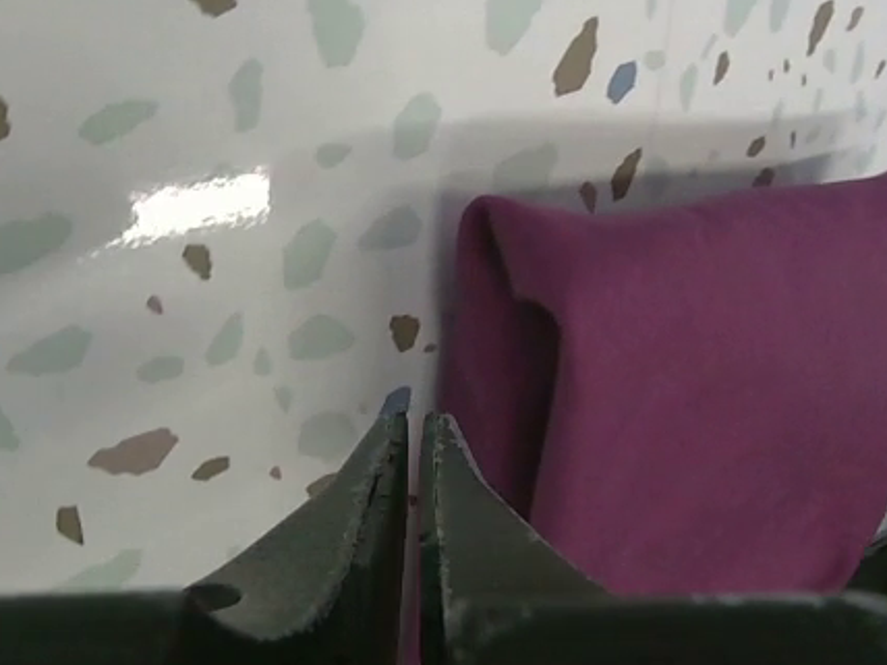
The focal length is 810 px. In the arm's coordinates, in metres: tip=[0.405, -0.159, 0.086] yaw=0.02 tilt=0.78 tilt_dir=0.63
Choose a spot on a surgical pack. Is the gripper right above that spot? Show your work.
Surgical pack: pixel (720, 386)
Going straight down, the gripper lands at: (238, 291)
Gap right in the image ≈ 0.120 m
Gap up in the image ≈ -0.042 m
Image right, in the arm's axes = (cos(yaw), sin(yaw)) = (cos(0.02), sin(0.02)) = (1.000, 0.020)
Image up, in the arm's axes = (-sin(yaw), cos(yaw)) = (-0.020, 1.000)
Move = gap right × image right + gap up × image up = 0.120 × (1.000, 0.020) + (-0.042) × (-0.020, 1.000) = (0.121, -0.040) m
Target = tip + move = (0.405, -0.159) + (0.121, -0.040) = (0.526, -0.199) m
Length of the move = √(0.121² + (-0.040)²) = 0.127 m
Lined up (within 0.02 m)? 0.127 ≥ 0.02, so no
